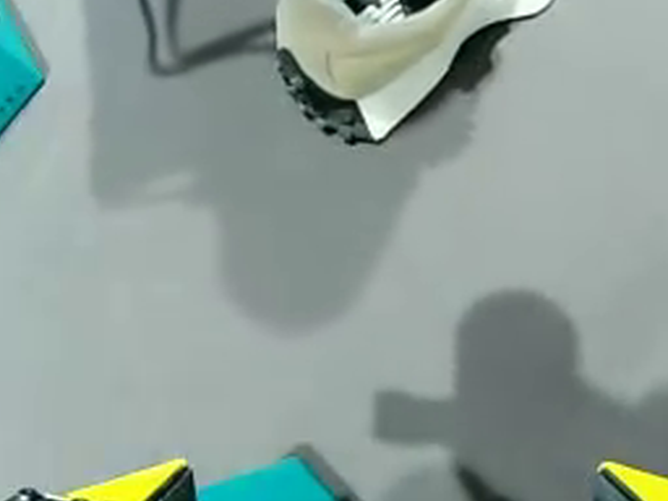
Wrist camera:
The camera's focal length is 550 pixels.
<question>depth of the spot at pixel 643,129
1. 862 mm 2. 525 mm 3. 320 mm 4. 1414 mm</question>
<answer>3</answer>
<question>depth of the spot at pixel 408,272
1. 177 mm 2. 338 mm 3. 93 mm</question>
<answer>2</answer>
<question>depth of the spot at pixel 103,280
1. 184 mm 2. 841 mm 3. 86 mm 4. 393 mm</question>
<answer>4</answer>
